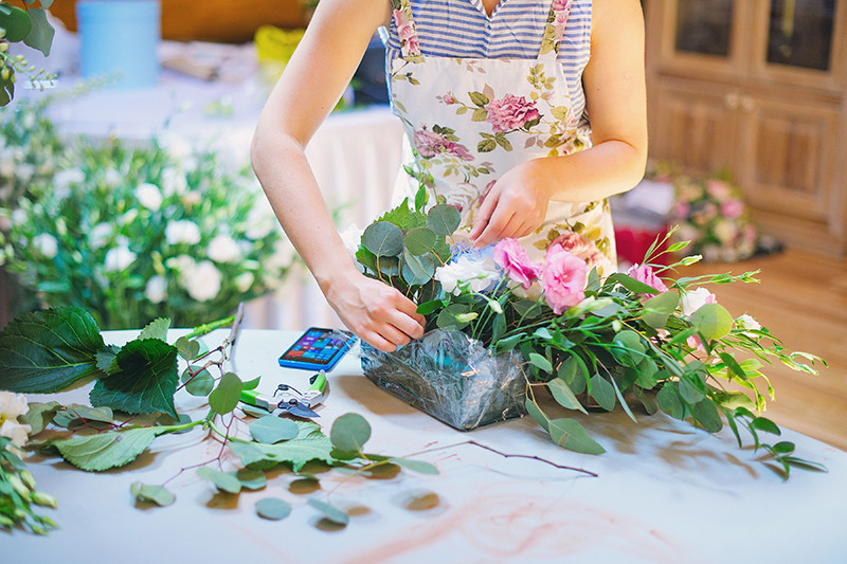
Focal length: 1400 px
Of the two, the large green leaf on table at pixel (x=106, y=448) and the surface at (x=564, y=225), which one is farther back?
The surface at (x=564, y=225)
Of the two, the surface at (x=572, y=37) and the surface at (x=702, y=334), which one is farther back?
The surface at (x=572, y=37)
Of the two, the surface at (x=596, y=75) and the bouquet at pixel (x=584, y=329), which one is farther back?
The surface at (x=596, y=75)
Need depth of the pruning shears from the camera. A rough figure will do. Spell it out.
Two hundred six centimetres
